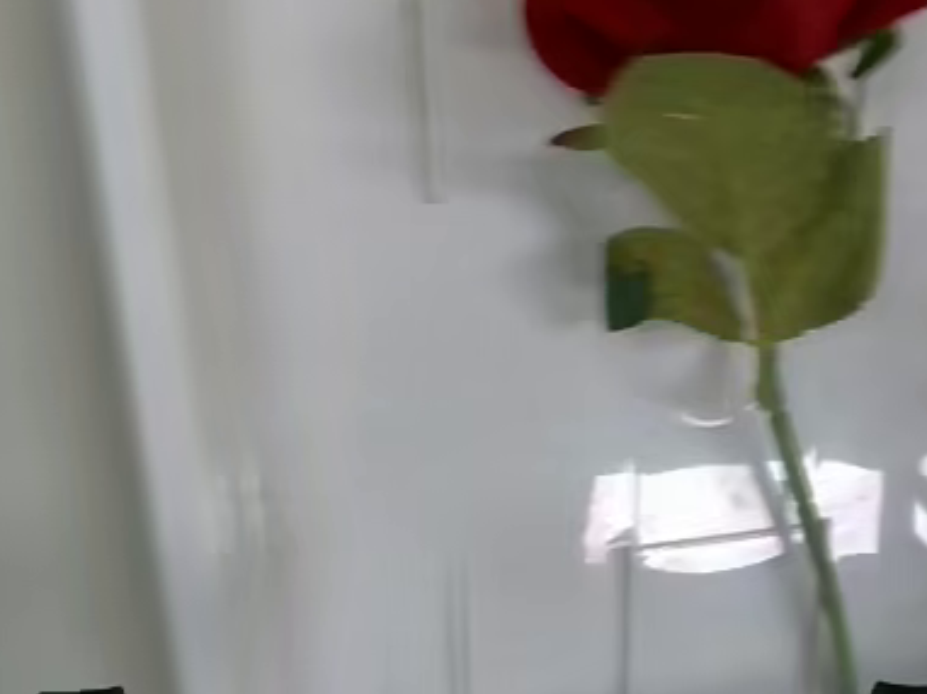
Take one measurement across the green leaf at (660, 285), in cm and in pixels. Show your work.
Real span: about 2.6 cm
Edge pixels: (607, 285), (724, 285)
Span in the image = 724 - 607 = 117 px
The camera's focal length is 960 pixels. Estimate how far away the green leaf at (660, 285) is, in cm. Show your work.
Depth = focal length * real span / span in the image = 960 * 2.6 / 117 = 21.3 cm
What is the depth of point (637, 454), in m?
0.262
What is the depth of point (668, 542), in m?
0.271
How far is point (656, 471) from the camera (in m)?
0.264
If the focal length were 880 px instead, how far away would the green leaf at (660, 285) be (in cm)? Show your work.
Depth = focal length * real span / span in the image = 880 * 2.6 / 117 = 19.6 cm
